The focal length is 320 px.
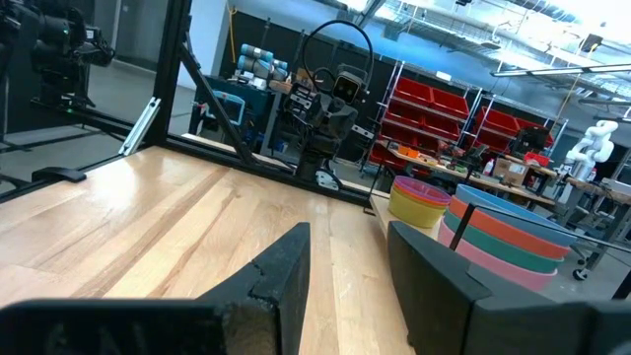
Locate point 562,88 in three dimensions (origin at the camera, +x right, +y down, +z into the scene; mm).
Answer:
(3650, -1359, 4677)

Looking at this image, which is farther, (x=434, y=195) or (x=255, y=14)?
(x=255, y=14)

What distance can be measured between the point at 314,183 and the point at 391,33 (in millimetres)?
4678

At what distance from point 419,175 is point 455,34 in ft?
8.62

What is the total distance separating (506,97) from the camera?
472.6 cm

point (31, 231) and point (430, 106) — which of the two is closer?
point (31, 231)

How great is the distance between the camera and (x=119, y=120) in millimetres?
753

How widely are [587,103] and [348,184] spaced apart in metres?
5.59

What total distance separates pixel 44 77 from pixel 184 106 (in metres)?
2.87

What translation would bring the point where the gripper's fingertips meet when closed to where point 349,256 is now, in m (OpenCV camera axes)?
(0.044, 0.107, 0.410)

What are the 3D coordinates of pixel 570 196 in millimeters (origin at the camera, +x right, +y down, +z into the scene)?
(2528, 166, 3139)

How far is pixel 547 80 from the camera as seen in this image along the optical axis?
15.253 feet

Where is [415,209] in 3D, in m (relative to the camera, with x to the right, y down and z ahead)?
(0.185, 0.055, 0.592)

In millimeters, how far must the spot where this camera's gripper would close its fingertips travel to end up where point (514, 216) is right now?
332

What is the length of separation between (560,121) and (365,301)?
563.7cm

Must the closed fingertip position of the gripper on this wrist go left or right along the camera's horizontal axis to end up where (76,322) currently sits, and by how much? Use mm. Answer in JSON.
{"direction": "left", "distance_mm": 37}

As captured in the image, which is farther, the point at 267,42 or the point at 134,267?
the point at 267,42

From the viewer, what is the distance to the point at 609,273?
369.3cm

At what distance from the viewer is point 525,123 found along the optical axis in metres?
4.53

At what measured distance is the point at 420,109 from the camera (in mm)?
4334

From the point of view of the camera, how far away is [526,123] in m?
4.54

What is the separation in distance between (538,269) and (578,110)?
5757 millimetres

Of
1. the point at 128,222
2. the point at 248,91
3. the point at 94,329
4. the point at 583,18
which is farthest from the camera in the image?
the point at 583,18

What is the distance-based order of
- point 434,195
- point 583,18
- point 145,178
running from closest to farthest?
point 145,178
point 434,195
point 583,18

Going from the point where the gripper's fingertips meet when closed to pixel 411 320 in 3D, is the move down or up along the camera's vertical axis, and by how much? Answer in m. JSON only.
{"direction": "down", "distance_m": 0.020}

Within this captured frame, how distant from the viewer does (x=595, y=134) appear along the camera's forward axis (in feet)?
9.49

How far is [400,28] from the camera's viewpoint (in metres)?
4.68
